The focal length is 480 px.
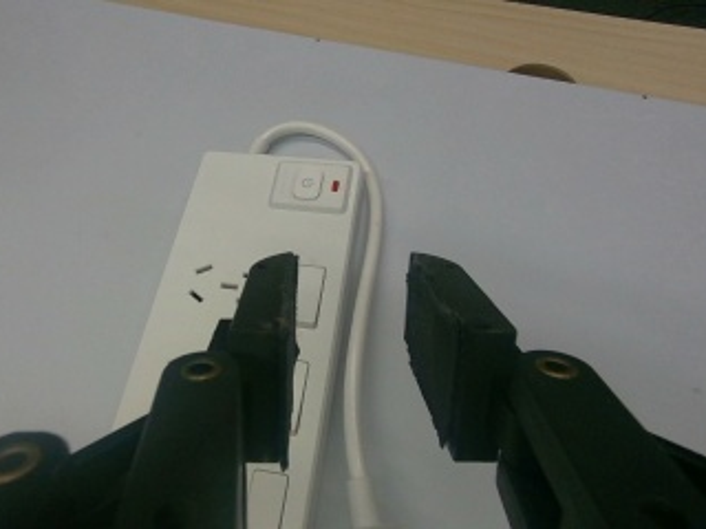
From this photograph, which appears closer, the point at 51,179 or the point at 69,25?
the point at 51,179

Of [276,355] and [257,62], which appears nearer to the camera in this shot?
[276,355]

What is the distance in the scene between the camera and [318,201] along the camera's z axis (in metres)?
0.230

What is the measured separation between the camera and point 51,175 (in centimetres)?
27.9

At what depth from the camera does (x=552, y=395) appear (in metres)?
0.068

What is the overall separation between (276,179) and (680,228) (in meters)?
0.198

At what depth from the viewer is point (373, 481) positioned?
0.198 meters

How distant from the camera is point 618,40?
323 millimetres

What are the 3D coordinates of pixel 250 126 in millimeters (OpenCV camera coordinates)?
(-63, -84, 288)

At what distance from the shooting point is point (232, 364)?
71 mm

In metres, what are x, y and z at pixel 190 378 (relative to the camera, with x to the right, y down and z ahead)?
(-0.024, 0.016, 0.068)

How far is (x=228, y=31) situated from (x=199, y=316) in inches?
8.78

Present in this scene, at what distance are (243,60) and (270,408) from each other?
0.961 feet

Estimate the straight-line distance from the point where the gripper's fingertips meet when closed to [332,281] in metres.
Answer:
0.100

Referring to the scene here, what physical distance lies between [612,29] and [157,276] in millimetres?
326

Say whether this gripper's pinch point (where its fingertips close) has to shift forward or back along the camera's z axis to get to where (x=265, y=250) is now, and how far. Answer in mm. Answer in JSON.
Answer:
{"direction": "forward", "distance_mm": 109}

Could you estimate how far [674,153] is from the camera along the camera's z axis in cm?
26.5

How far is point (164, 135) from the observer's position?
11.36 inches

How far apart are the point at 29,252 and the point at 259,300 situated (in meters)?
0.235

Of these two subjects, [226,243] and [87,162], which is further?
[87,162]

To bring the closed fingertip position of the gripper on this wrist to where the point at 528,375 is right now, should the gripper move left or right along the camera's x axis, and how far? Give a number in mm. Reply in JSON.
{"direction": "right", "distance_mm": 27}

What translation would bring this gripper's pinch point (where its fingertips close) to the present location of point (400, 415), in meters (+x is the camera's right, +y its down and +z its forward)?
(0.021, 0.059, 0.097)

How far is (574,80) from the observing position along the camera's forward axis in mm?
309

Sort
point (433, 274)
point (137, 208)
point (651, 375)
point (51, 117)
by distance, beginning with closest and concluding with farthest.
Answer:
1. point (433, 274)
2. point (651, 375)
3. point (137, 208)
4. point (51, 117)

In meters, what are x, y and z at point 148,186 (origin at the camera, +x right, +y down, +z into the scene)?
(-0.120, -0.046, 0.272)

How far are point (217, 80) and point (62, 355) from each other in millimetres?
194

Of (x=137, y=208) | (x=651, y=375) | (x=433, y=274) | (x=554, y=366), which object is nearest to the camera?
(x=554, y=366)
